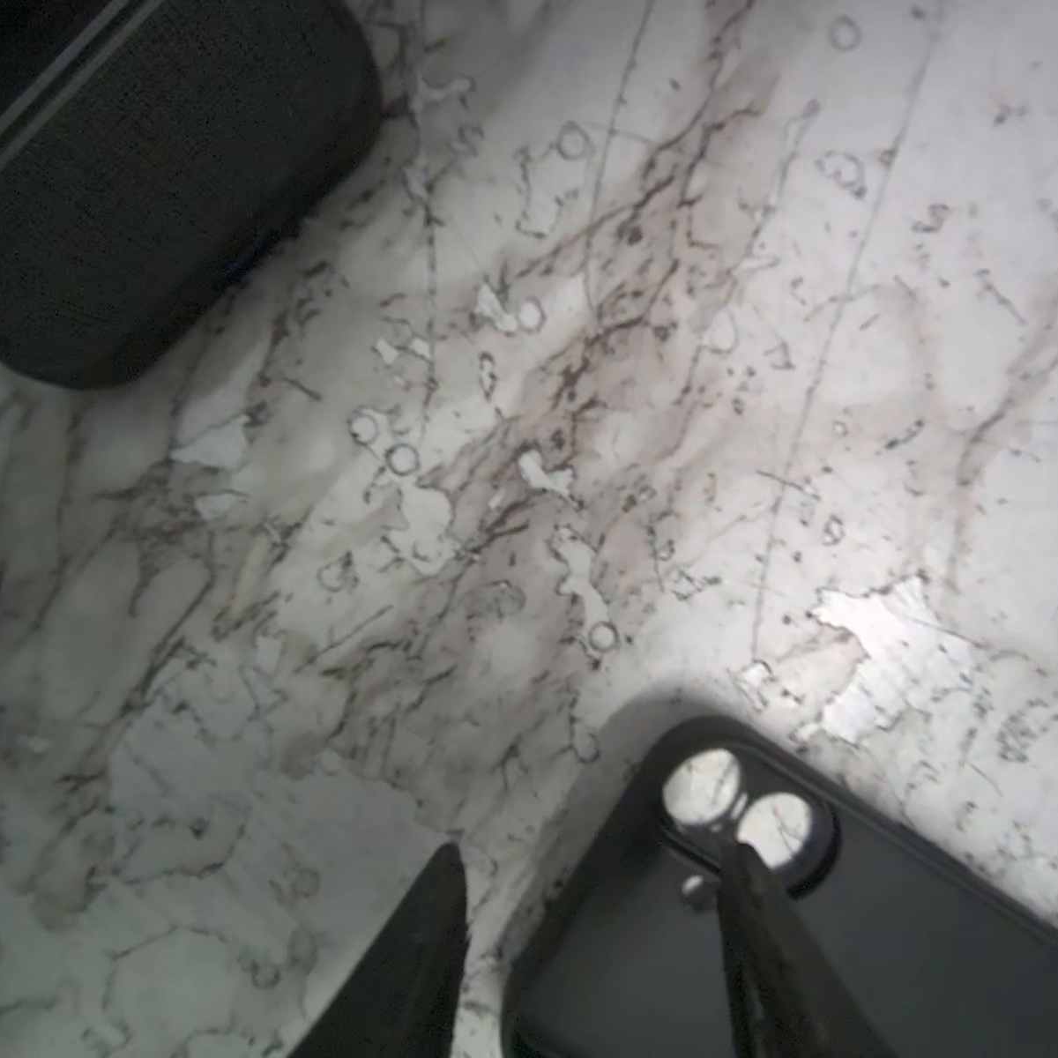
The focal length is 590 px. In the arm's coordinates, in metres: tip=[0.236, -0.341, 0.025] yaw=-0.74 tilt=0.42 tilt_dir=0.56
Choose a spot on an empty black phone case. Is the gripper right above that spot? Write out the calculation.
Empty black phone case: pixel (954, 944)
Going straight down, the gripper lands at: (567, 818)
Offset right in the picture ≈ 0.078 m
Offset up in the picture ≈ -0.026 m
Picture right, in the arm's axes = (cos(yaw), sin(yaw)) = (cos(-0.74), sin(-0.74)) = (0.738, -0.674)
Picture up, in the arm's axes = (-sin(yaw), cos(yaw)) = (0.674, 0.738)
Move = offset right · picture right + offset up · picture up = 0.078 · (0.738, -0.674) + (-0.026) · (0.674, 0.738) = (0.040, -0.072) m
Goal = tip + move = (0.236, -0.341) + (0.040, -0.072) = (0.276, -0.413) m
Length of the move = √(0.040² + (-0.072)²) = 0.082 m
Lined up (within 0.02 m)? 0.082 ≥ 0.02, so no
